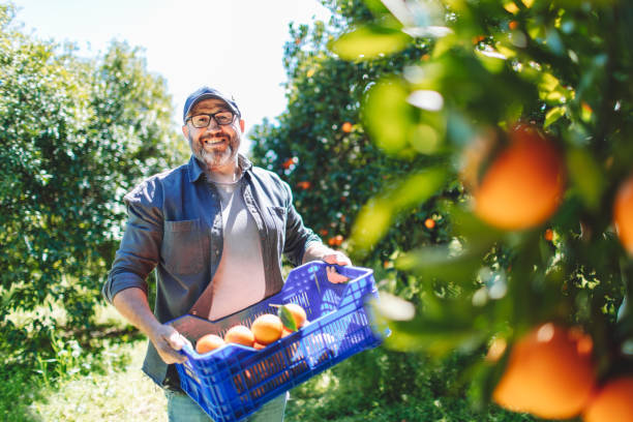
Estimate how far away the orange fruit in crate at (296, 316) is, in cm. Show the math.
Edges: (290, 303), (302, 327)
Real size ≈ 10.6 cm
Size in the image = √((302 − 290)² + (327 − 303)²) = 27 px
Focal length ≈ 460 px
Depth = focal length × real size ÷ size in the image = 460 × 10.6 ÷ 27 = 180.6 cm
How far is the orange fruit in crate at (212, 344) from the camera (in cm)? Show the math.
Edges: (195, 349), (223, 339)
Real size ≈ 10.8 cm
Size in the image = √((223 − 195)² + (349 − 339)²) = 30 px
Depth = focal length × real size ÷ size in the image = 460 × 10.8 ÷ 30 = 165.6 cm
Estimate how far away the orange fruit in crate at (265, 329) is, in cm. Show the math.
Edges: (250, 329), (283, 329)
Real size ≈ 12.2 cm
Size in the image = 283 − 250 = 33 px
Depth = focal length × real size ÷ size in the image = 460 × 12.2 ÷ 33 = 170.1 cm
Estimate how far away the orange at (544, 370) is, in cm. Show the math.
Edges: (495, 389), (594, 388)
Real size ≈ 9.1 cm
Size in the image = √((594 − 495)² + (389 − 388)²) = 99 px
Depth = focal length × real size ÷ size in the image = 460 × 9.1 ÷ 99 = 42.3 cm
